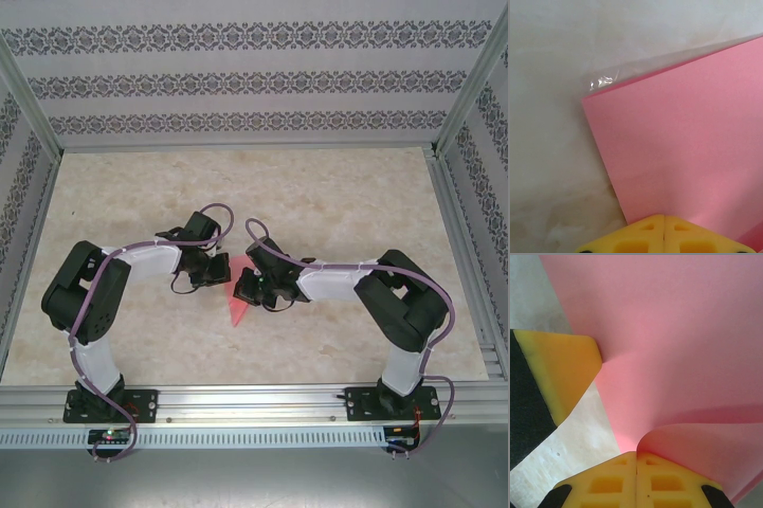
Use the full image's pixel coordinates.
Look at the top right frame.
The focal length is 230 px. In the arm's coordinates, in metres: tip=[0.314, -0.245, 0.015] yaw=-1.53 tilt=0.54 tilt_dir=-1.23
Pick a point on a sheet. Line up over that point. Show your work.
Sheet: pixel (713, 130)
Going straight down, the gripper lands at: (663, 225)
Offset right in the picture ≈ 0.023 m
Offset up in the picture ≈ 0.038 m
Picture right, in the arm's axes = (cos(yaw), sin(yaw)) = (cos(-1.53), sin(-1.53)) = (0.041, -0.999)
Picture up, in the arm's axes = (-sin(yaw), cos(yaw)) = (0.999, 0.041)
Move = offset right × picture right + offset up × picture up = 0.023 × (0.041, -0.999) + 0.038 × (0.999, 0.041) = (0.039, -0.021) m
Goal = tip + move = (0.314, -0.245) + (0.039, -0.021) = (0.353, -0.266) m
Length of the move = √(0.039² + (-0.021)²) = 0.044 m
Already lined up (within 0.02 m)? 0.044 ≥ 0.02, so no
